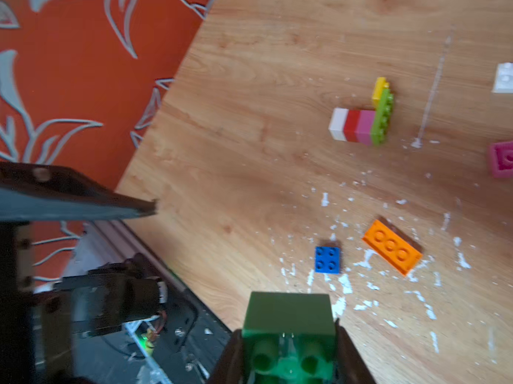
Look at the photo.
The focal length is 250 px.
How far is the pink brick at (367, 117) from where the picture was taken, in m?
Roughly 0.338 meters.
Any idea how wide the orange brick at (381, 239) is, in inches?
1.2 inches wide.
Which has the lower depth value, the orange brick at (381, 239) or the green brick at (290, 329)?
The green brick.
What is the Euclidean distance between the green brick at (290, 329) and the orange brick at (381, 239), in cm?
My estimate is 25.9 centimeters.
